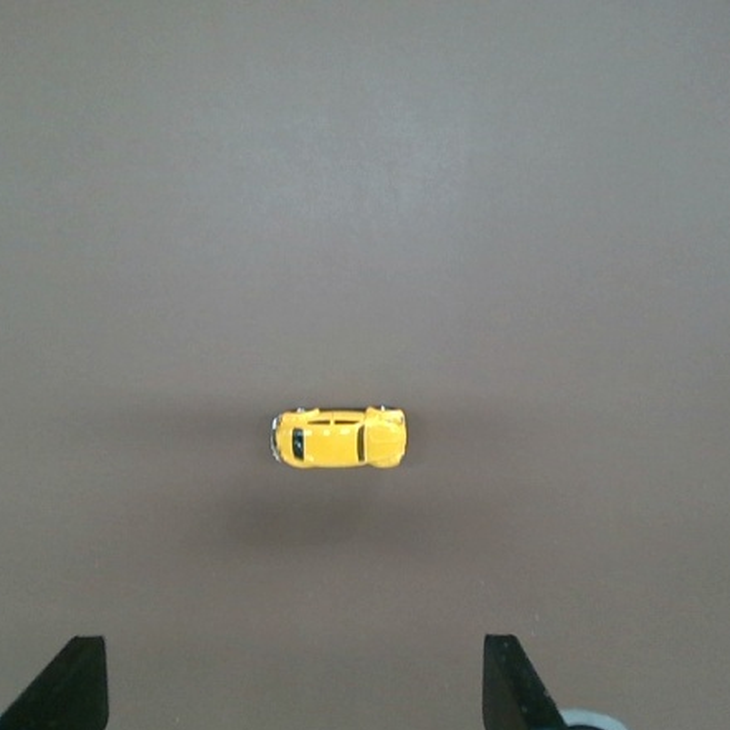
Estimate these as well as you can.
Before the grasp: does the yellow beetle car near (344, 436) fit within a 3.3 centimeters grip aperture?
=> No
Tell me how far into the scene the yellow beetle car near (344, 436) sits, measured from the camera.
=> About 50.2 centimeters
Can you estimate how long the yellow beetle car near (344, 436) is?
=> About 10.8 centimeters
